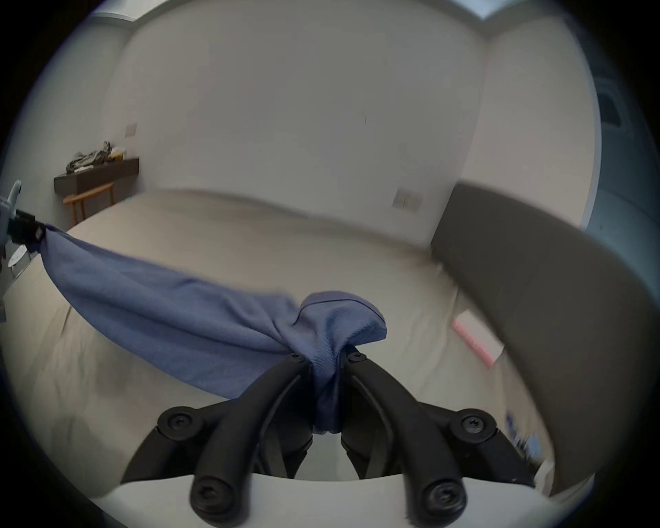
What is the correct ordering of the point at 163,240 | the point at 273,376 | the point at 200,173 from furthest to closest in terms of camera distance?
the point at 200,173 → the point at 163,240 → the point at 273,376

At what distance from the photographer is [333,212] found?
113.0 centimetres

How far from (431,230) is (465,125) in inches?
29.57

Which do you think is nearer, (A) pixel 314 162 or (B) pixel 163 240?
(B) pixel 163 240

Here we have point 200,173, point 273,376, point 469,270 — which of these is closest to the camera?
point 273,376

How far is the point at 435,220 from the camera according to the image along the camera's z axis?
1.129 meters

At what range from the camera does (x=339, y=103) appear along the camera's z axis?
817 millimetres

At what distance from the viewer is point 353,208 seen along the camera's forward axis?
1.115m

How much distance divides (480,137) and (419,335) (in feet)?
3.925

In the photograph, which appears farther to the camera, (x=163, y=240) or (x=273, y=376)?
(x=163, y=240)

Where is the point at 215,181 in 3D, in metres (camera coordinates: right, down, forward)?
(-0.729, -0.523, 1.024)

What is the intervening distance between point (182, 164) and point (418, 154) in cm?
150.1

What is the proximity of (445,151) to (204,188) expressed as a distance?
1.535 m

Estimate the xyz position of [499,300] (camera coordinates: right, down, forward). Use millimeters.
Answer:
(646, 137, 552)

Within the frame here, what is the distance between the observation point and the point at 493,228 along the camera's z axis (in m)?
0.638

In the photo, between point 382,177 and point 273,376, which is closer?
point 273,376

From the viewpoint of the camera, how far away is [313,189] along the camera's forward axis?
1064 mm

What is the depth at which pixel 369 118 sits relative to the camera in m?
0.856

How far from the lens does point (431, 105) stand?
0.777 metres

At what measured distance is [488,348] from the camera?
18.09 inches

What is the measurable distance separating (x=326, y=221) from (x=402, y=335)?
2.581 feet

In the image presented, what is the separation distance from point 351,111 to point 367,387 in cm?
117.2

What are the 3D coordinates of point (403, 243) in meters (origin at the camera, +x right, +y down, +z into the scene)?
(0.455, -0.128, 1.146)
